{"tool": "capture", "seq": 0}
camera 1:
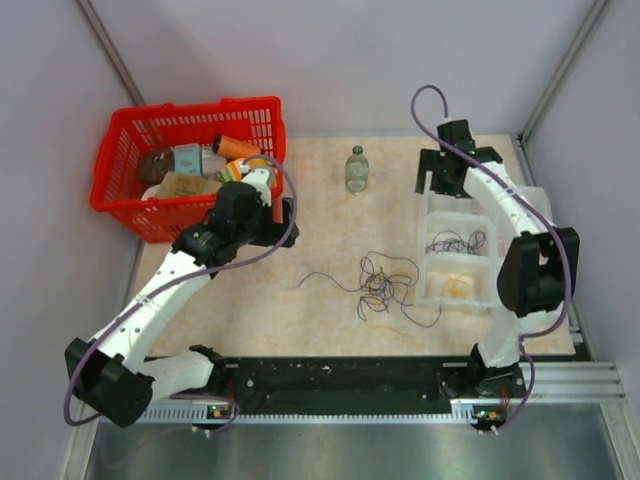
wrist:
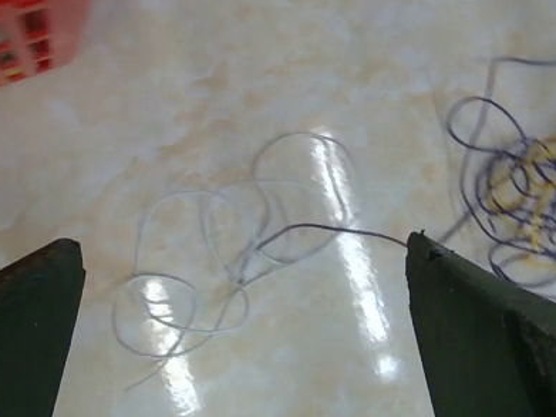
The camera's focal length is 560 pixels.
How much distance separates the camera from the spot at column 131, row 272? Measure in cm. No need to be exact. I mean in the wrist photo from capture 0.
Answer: 33
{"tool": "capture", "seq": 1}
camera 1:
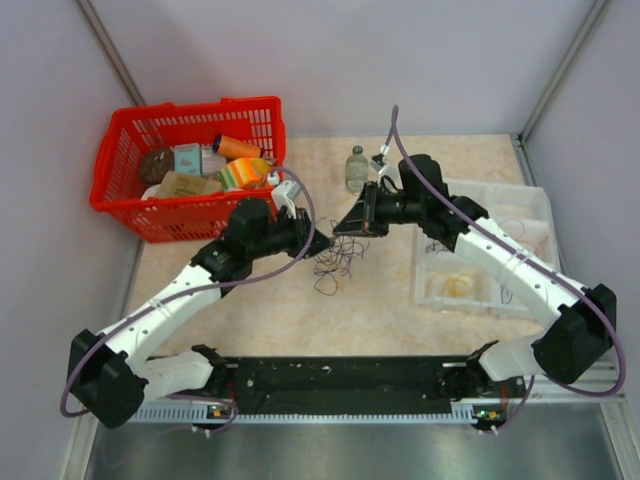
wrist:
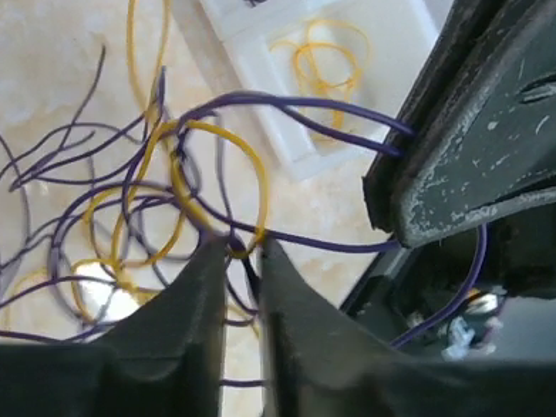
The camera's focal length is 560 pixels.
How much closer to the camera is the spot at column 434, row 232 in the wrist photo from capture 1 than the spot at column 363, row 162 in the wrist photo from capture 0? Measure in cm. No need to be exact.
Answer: 25
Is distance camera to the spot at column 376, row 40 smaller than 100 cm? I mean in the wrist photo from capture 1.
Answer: Yes
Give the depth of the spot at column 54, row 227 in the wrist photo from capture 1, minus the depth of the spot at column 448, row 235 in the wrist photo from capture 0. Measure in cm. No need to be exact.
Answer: -6
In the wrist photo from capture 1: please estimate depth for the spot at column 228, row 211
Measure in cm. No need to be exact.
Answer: 42
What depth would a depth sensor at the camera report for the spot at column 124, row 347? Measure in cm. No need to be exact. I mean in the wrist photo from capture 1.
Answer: 8
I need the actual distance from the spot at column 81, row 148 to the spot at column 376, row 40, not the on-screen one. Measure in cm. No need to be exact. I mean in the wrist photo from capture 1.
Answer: 30
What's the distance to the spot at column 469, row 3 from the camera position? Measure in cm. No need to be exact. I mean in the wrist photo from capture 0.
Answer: 38
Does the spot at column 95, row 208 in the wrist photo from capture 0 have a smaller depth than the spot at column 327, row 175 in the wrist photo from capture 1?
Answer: Yes
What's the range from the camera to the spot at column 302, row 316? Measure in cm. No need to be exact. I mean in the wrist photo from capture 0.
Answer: 36
